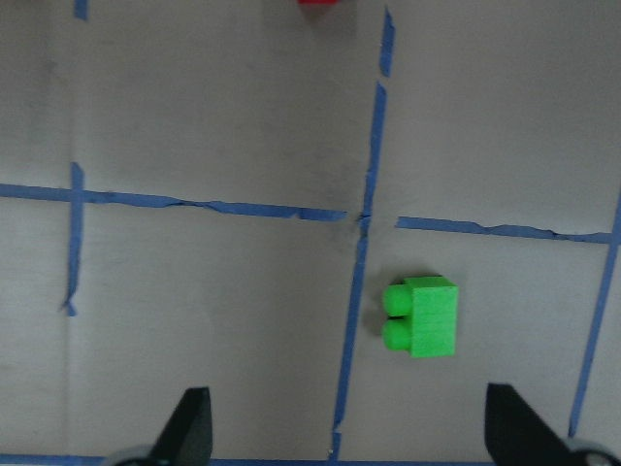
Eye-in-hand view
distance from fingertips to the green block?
23.0 cm
